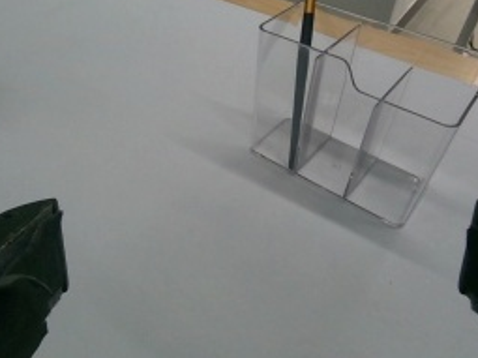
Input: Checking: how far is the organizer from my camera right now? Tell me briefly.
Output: In camera coordinates, the organizer has a depth of 24.7 centimeters.
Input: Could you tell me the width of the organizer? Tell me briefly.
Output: Side to side, the width of the organizer is about 12.5 centimeters.
